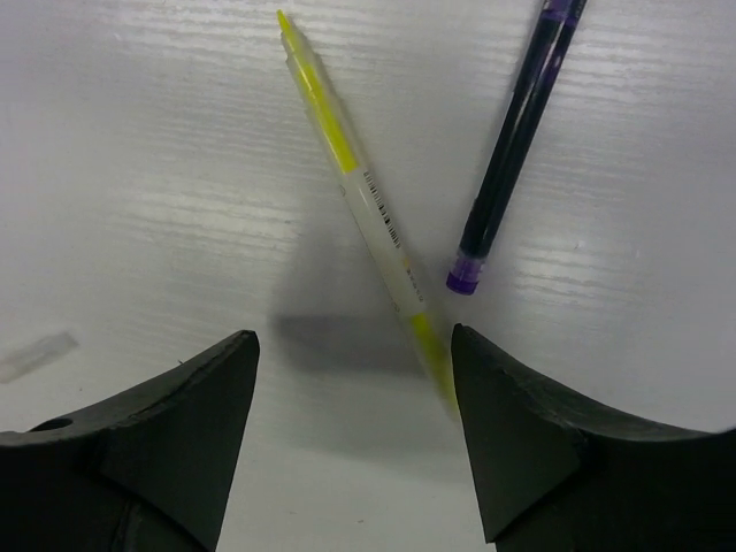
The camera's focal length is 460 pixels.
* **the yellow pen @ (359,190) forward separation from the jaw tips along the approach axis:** 2.7 cm.
